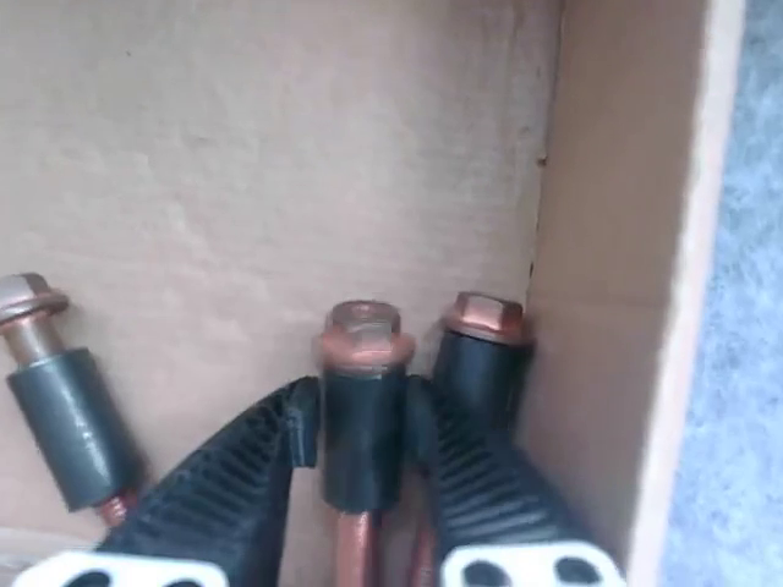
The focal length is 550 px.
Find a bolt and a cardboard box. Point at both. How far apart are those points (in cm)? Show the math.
Bolt: at (31, 302), depth ~ 14.0 cm
Cardboard box: at (224, 170), depth ~ 15.2 cm
Gap across the image ~ 5.7 cm
Depth gap = 15.2 - 14.0 = 1.2 cm
Distance = sqrt(gap across the image**2 + depth gap**2) = sqrt(5.7**2 + 1.2**2) = 5.8 cm
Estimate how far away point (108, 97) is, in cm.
15.2
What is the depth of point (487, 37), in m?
0.147
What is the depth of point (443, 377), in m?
0.139
